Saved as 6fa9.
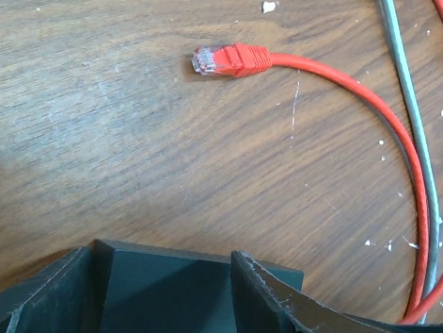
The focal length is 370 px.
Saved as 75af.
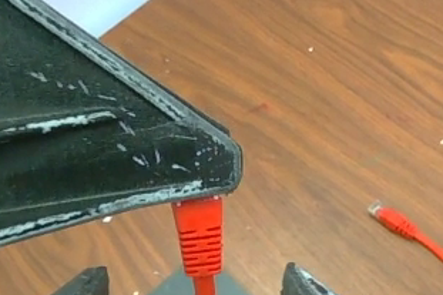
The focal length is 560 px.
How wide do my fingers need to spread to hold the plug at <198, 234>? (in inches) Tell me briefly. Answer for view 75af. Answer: Somewhere near 0.5 inches.
